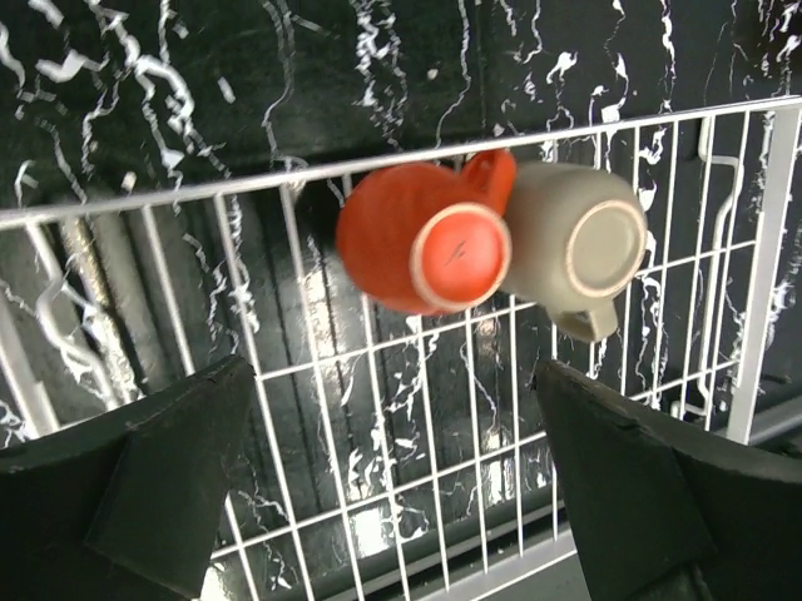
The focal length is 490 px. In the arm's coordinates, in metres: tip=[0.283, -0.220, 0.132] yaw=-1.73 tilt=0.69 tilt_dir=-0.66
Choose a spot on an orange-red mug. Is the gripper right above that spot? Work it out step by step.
Orange-red mug: pixel (424, 244)
Going straight down, the gripper lands at: (313, 283)
Offset right in the image ≈ 0.018 m
Offset up in the image ≈ 0.034 m
Image right, in the arm's axes = (cos(yaw), sin(yaw)) = (cos(-1.73), sin(-1.73)) = (-0.159, -0.987)
Image up, in the arm's axes = (-sin(yaw), cos(yaw)) = (0.987, -0.159)
Move = offset right * image right + offset up * image up = 0.018 * (-0.159, -0.987) + 0.034 * (0.987, -0.159) = (0.031, -0.023) m
Goal = tip + move = (0.283, -0.220) + (0.031, -0.023) = (0.314, -0.243) m
Distance to move = sqrt(0.031^2 + (-0.023)^2) = 0.039 m
Lined up (within 0.02 m)? 0.039 >= 0.02, so no
